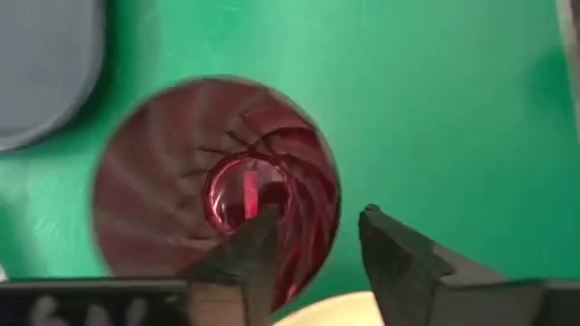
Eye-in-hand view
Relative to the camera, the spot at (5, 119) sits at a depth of 23 cm.
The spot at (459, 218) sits 23 cm from the camera.
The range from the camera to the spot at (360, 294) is 21 cm.
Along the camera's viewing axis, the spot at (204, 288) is 4 cm out.
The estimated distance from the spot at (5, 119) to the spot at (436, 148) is 34 cm.
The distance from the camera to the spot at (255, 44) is 24 cm.
